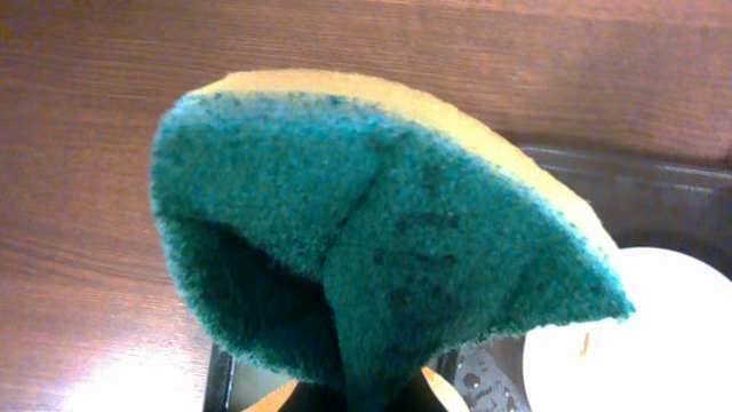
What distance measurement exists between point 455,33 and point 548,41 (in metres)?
0.081

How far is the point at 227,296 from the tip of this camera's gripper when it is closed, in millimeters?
39

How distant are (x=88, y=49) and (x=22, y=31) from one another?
0.064 m

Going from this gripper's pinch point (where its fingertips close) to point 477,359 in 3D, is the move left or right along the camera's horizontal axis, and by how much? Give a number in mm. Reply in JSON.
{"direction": "right", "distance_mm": 95}

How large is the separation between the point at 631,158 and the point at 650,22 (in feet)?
0.401

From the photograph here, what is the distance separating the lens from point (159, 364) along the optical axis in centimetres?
32.5

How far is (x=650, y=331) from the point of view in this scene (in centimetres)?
30.9

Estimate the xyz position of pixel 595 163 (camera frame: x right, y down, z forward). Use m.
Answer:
(0.194, -0.037, 0.314)

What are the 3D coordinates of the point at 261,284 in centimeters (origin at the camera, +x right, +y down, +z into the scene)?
(-2.1, 1.6, 7.4)

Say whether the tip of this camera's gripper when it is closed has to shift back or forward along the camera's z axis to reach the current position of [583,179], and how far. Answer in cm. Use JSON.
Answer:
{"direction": "forward", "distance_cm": 22.0}

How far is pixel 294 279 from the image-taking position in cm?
7.7

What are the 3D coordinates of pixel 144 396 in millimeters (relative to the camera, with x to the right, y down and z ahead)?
(-196, 168, 324)

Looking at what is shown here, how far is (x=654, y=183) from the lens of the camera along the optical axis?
31.4 centimetres

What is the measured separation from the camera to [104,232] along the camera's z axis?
330 mm

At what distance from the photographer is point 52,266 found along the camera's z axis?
330 mm

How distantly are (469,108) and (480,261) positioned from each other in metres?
0.285

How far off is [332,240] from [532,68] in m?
0.321

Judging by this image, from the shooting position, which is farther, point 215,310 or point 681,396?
point 681,396

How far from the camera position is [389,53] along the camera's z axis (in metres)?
0.328

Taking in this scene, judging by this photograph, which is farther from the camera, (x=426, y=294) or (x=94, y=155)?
(x=94, y=155)

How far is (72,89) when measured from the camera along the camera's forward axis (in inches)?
13.22

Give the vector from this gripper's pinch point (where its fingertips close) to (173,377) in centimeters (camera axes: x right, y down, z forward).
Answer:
(-17.0, 11.6, 22.9)

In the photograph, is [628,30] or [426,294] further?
[628,30]

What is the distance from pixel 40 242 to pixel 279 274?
377 millimetres

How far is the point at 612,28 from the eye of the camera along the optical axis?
0.322 meters
